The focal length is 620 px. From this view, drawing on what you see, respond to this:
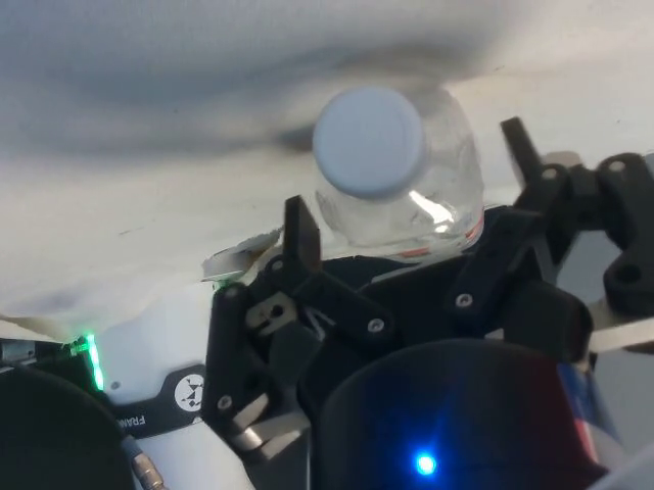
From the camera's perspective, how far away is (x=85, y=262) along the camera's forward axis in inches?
18.12

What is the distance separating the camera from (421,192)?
19.6 cm

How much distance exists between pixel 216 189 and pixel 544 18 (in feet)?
0.60

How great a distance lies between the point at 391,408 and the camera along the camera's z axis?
0.371 feet

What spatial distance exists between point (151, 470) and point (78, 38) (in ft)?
1.85

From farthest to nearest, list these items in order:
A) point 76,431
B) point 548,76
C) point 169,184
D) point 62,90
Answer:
point 76,431 → point 169,184 → point 548,76 → point 62,90

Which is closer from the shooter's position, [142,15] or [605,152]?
[142,15]

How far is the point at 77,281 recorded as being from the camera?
526 mm

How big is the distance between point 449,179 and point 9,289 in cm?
41.1

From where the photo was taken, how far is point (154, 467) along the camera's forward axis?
0.63m

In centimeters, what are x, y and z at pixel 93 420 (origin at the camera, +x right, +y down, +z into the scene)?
(-24.4, 17.0, 65.0)

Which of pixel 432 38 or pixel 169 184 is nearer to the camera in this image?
pixel 432 38

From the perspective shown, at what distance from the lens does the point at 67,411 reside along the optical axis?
0.66m

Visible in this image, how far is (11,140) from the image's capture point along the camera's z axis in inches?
7.57

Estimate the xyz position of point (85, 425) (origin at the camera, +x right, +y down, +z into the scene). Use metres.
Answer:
(-0.254, 0.176, 0.653)

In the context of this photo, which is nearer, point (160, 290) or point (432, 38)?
point (432, 38)

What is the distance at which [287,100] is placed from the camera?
218 millimetres

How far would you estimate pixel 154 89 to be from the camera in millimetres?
181

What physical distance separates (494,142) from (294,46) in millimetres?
240

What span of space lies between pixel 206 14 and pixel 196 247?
0.39 metres

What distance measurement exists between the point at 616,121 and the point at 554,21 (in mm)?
256

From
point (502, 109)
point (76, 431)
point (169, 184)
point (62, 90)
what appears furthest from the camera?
point (76, 431)

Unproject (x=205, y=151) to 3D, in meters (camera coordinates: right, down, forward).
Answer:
(-0.050, -0.043, 0.255)
